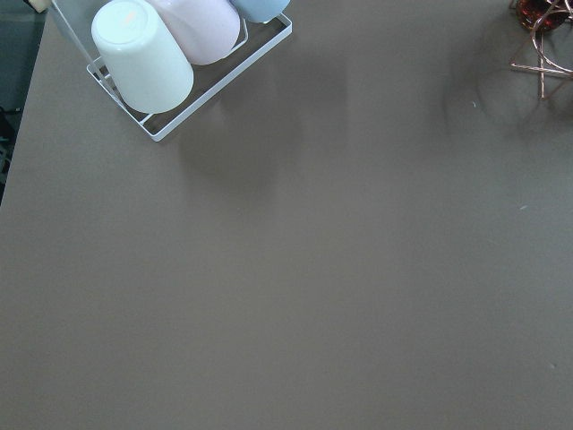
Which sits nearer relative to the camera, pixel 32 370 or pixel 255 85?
pixel 32 370

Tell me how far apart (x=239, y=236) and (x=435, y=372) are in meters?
0.25

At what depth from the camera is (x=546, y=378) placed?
41.9 cm

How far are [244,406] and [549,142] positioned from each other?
0.46 meters

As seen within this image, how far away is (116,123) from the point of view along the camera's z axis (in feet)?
1.66

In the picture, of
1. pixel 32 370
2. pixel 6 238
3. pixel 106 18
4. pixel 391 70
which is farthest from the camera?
pixel 391 70

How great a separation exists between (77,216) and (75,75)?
188 mm

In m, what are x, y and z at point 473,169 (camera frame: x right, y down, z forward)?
(0.217, -0.056, 0.485)

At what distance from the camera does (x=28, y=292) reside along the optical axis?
0.45m

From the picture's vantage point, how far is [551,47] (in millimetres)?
534

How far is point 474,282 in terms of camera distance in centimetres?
44.8

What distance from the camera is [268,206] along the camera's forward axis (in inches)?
18.67

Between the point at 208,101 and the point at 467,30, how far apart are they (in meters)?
0.35

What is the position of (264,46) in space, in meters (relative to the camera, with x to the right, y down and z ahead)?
(-0.028, -0.216, 0.525)

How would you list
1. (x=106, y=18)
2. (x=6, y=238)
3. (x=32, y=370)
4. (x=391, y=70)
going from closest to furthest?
(x=106, y=18)
(x=32, y=370)
(x=6, y=238)
(x=391, y=70)

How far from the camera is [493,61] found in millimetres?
528

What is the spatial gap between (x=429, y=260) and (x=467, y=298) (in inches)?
2.19

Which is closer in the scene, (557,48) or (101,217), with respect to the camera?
(101,217)

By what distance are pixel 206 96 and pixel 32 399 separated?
1.239 feet

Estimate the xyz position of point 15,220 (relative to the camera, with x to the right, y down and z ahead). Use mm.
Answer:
(-308, 4, 471)

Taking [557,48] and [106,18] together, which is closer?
[106,18]

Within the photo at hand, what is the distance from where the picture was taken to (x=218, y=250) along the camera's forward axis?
46.0 cm

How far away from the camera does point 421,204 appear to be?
1.553ft
